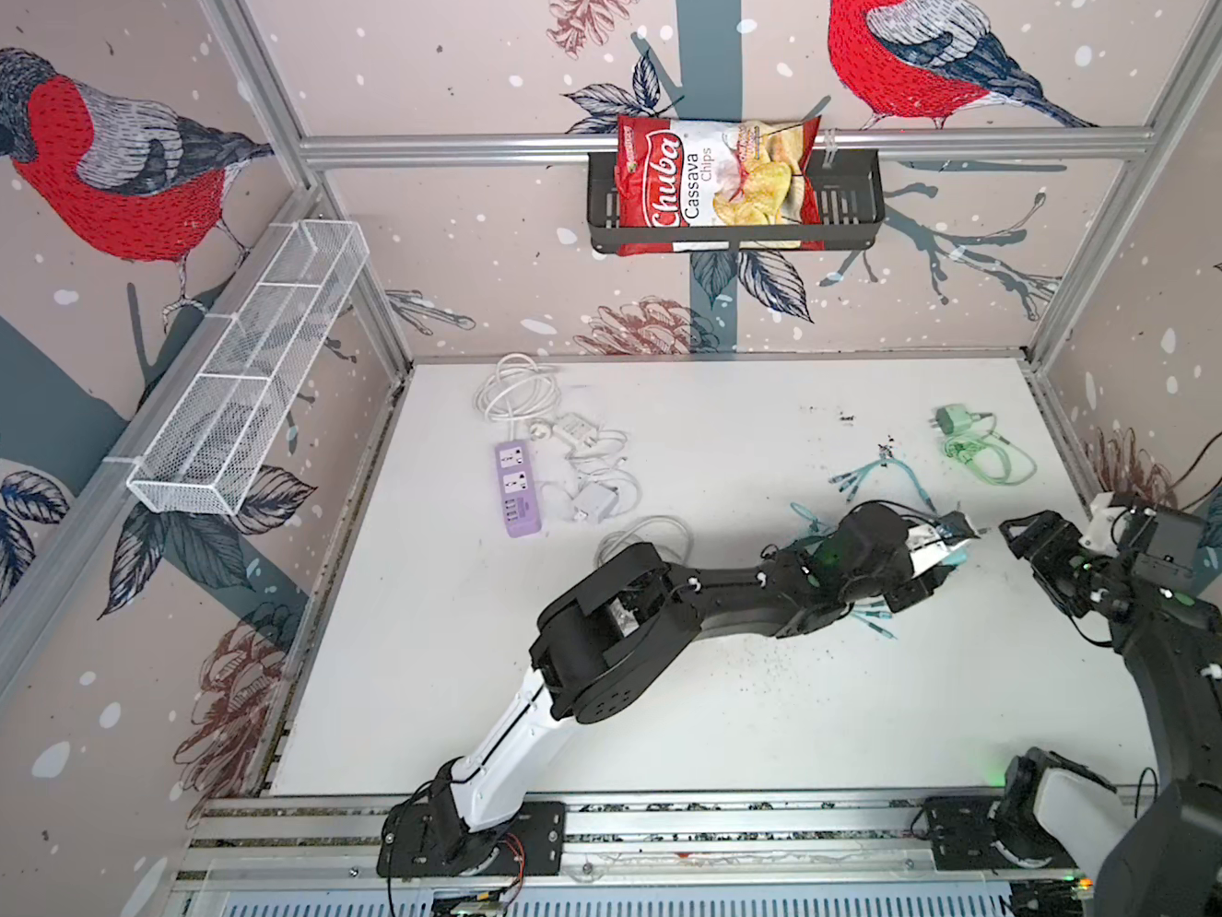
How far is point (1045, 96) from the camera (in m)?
0.942
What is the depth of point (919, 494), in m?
1.055
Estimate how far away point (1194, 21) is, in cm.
86.2
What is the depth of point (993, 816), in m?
0.740
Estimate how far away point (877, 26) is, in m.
0.880
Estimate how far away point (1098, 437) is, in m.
1.119
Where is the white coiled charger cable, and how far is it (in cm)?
(527, 392), 119.1 cm
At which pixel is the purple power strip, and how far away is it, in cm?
(519, 487), 103.0 cm
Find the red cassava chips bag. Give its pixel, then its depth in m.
(672, 172), 0.911 m
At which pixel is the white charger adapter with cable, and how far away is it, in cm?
(600, 486), 104.8 cm
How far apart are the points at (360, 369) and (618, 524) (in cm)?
55.1
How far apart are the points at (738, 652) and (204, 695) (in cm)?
63.7
